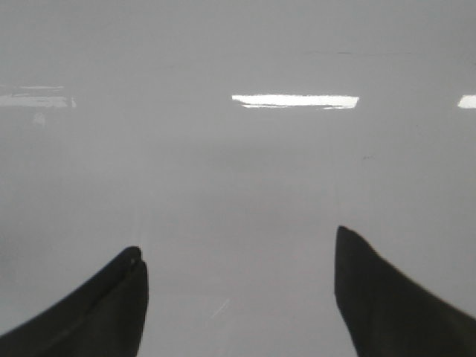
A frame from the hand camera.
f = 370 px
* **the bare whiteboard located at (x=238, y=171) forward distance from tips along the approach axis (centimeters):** 24.7
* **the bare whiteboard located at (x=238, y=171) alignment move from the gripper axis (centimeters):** 0.2 to the left and 6.0 down
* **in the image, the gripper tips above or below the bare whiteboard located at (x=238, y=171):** below
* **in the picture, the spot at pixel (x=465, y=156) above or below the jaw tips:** above
